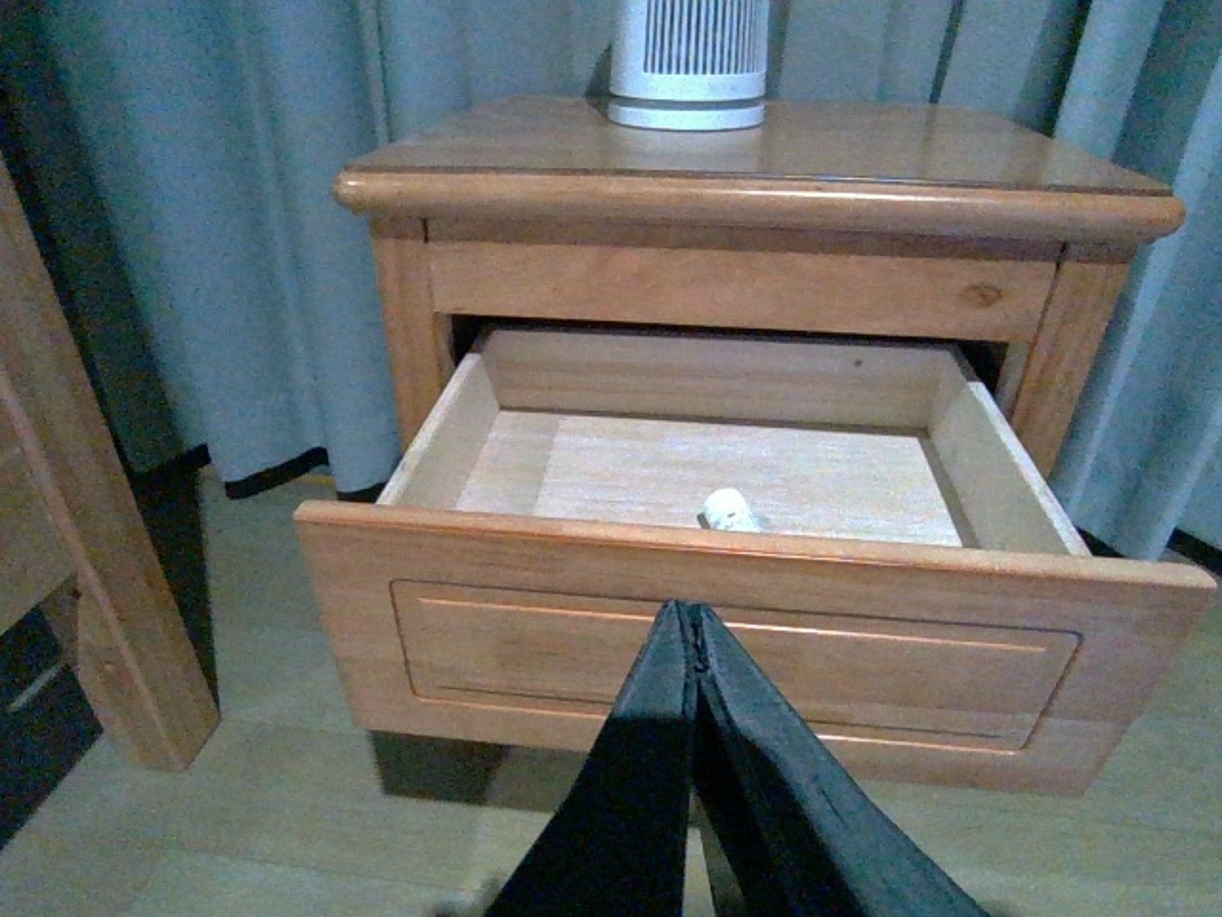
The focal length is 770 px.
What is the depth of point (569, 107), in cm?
71.4
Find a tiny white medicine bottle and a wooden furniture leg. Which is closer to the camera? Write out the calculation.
Tiny white medicine bottle: pixel (726, 511), depth ~ 47.8 cm
Wooden furniture leg: pixel (94, 556), depth ~ 56.0 cm
Compare the depths: 47.8 < 56.0
Answer: tiny white medicine bottle
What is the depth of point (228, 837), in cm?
63.3
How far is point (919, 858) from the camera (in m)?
0.061
